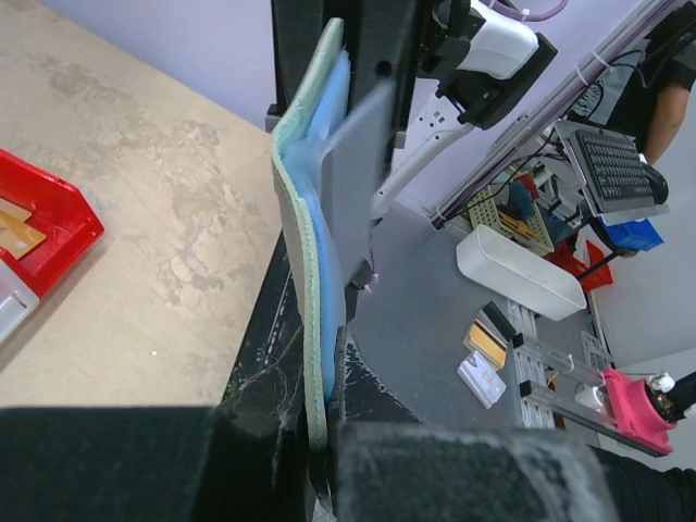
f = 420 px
For my depth test, please say which of the card holder at pixel (307, 250) and the orange-gold card at pixel (15, 231) is the farther object. -> orange-gold card
Compared with the spot at (187, 230), is the red bin at pixel (60, 218) closer to the camera? Return a boolean. -> true
Depth to the spot at (523, 71), please. Answer in cm. Number only. -> 48.4
Which object has the greater depth, the spot at (327, 407) or the spot at (502, 284)? -> spot at (502, 284)
For my depth test, please say which of the spot at (516, 204) and the spot at (600, 30) is the farther object. -> spot at (516, 204)
Is the camera more than 200 centimetres away from the spot at (348, 289)? Return a boolean. -> false
The orange-gold card at pixel (15, 231) is how far from the red bin at pixel (60, 218) in cm? Number only. -> 4.8
